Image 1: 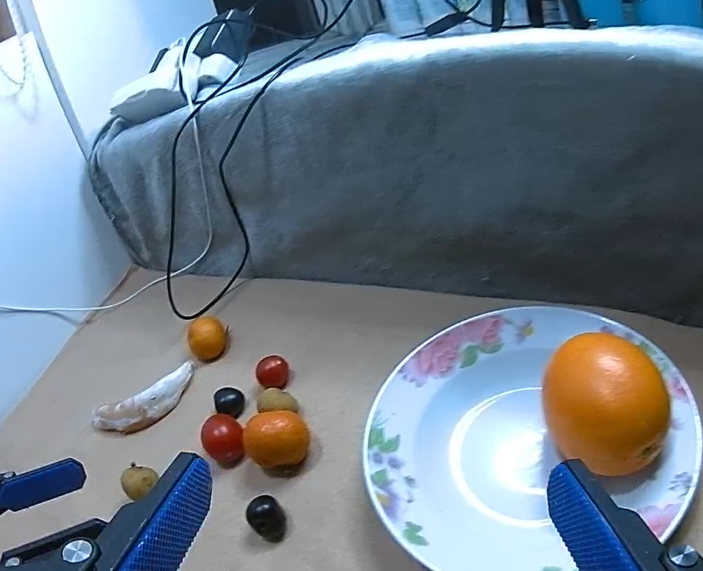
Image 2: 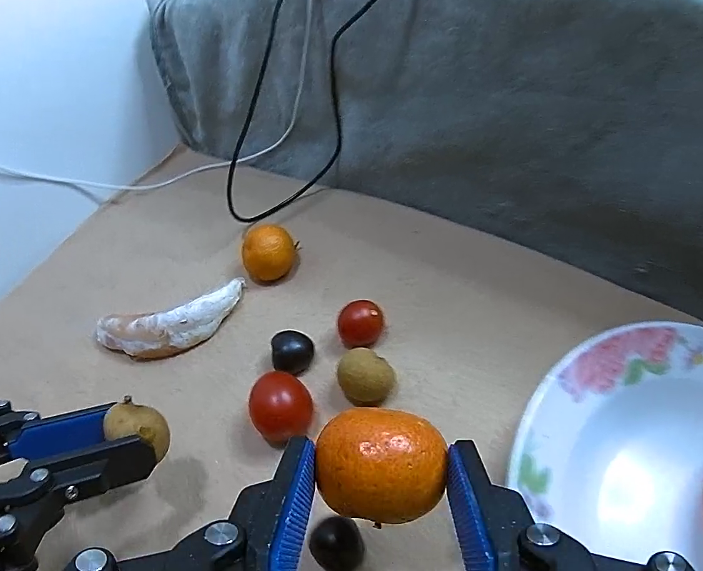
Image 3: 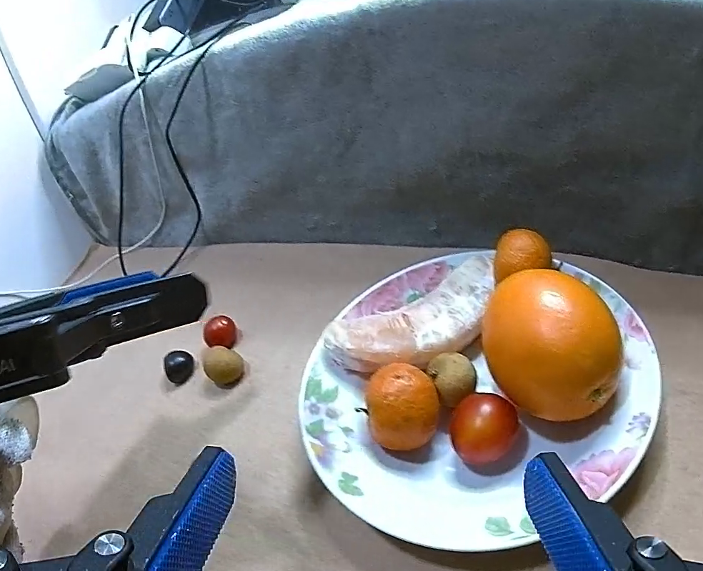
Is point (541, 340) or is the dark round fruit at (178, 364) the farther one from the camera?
The dark round fruit at (178, 364).

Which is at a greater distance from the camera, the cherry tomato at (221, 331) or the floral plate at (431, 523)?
The cherry tomato.

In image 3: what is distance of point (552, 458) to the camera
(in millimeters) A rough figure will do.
99 millimetres.

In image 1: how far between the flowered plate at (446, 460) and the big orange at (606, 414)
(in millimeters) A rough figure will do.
94 millimetres.

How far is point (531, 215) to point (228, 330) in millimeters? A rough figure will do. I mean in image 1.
272 millimetres.

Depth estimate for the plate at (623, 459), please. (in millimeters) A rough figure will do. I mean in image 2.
156 millimetres.

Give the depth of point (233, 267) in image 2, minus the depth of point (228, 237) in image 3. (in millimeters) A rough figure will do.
-121 millimetres.

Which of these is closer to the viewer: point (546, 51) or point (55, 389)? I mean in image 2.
Point (546, 51).

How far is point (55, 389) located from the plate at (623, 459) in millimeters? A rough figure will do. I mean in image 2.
330 millimetres.

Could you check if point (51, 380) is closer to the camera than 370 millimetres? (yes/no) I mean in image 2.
Yes.

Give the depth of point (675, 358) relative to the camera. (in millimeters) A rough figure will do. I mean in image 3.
191 millimetres.

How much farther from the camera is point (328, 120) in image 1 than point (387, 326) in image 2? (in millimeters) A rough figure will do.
55 millimetres.

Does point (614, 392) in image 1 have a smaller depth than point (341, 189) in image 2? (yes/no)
Yes.

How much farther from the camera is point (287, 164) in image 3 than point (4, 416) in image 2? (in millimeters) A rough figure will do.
186 millimetres.

